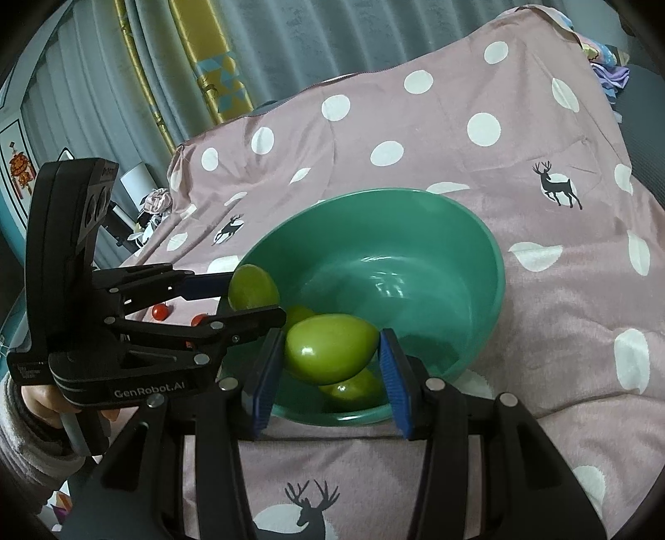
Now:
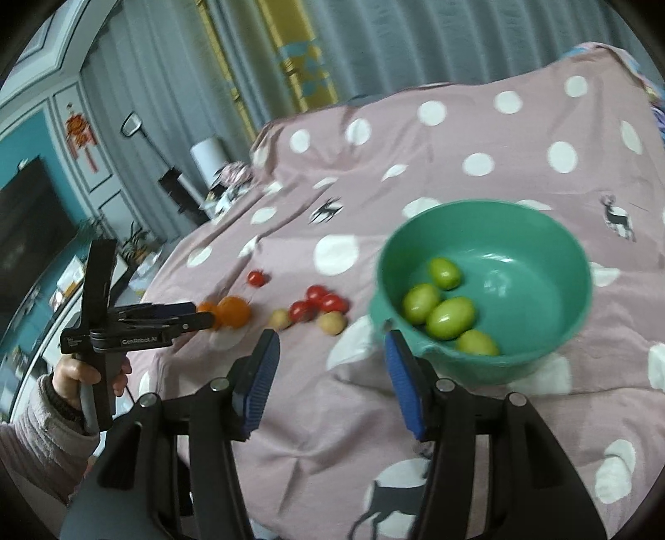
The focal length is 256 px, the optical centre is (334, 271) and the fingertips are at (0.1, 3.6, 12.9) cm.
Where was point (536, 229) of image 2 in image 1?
[431, 214]
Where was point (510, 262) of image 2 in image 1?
[406, 261]
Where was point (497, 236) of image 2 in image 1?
[388, 232]
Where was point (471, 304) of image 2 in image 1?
[358, 324]
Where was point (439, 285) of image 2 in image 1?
[318, 306]
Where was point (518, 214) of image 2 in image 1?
[408, 200]
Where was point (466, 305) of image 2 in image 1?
[345, 327]
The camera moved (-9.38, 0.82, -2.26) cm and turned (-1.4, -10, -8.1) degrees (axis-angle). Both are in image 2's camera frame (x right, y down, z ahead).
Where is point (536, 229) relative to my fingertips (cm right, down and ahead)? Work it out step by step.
Same point in image 1: (431, 214)
Lens distortion: too large to triangulate
Depth ≈ 21.0 cm
Right of the camera ≈ 21.9 cm
Down from the camera ≈ -4.6 cm
From the fingertips = (right, down, depth) − fingertips = (21.9, -4.6, 21.0) − (0.1, 3.6, 12.9) = (21.8, -8.2, 8.1) cm
Between the fingers? no
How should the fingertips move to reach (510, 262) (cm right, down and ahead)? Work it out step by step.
Same point in image 1: (406, 261)
Lens distortion: too large to triangulate
Depth ≈ 24.9 cm
Right of the camera ≈ 20.7 cm
Down from the camera ≈ -1.1 cm
From the fingertips = (right, down, depth) − fingertips = (20.7, -1.1, 24.9) − (0.1, 3.6, 12.9) = (20.6, -4.7, 12.0) cm
Between the fingers? no
